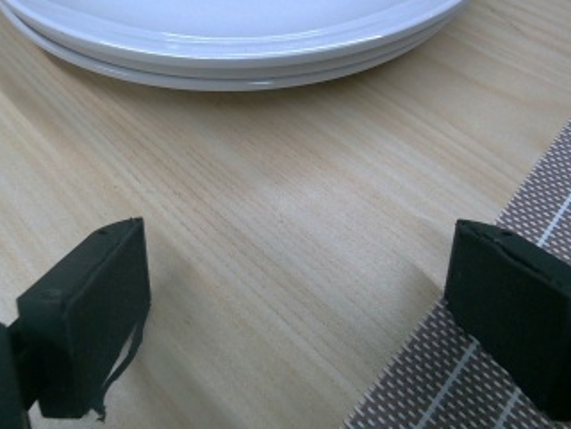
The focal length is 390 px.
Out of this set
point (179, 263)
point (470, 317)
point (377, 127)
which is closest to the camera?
point (470, 317)

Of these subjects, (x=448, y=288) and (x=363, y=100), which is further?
(x=363, y=100)

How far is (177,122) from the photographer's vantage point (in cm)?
13.2

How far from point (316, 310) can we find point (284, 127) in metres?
0.06

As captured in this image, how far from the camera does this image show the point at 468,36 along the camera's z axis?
0.530 feet

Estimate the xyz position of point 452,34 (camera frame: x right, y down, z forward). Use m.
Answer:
(0.068, -0.073, 0.162)

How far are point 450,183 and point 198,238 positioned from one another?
0.08m

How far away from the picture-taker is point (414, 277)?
10.9cm

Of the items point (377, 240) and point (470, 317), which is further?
point (377, 240)

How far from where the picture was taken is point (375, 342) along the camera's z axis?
3.92 inches

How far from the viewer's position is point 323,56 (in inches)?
4.29

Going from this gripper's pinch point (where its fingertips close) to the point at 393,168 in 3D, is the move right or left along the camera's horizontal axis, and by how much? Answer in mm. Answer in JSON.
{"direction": "right", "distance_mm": 32}

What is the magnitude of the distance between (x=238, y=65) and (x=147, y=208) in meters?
0.05

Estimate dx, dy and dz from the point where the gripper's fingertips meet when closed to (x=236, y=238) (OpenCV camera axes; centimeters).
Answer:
(-1.7, -0.2, -0.1)

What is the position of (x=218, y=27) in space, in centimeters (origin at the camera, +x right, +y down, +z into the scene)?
(-2.6, -7.3, 15.0)

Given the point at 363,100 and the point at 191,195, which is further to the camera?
the point at 363,100

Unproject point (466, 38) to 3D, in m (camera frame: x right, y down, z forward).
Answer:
(0.073, -0.071, 0.161)

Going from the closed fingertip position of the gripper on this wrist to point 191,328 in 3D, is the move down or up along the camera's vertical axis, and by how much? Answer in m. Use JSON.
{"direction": "down", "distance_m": 0.021}

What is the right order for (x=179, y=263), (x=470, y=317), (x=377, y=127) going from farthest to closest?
(x=377, y=127)
(x=179, y=263)
(x=470, y=317)

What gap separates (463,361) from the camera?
0.322 ft

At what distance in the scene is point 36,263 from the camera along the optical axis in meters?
0.10

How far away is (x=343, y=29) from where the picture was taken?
114 mm

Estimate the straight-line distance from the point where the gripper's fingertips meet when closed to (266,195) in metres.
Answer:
0.02

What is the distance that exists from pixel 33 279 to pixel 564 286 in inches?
4.74

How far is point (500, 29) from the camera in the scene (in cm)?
16.5

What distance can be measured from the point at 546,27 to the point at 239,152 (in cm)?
14.1
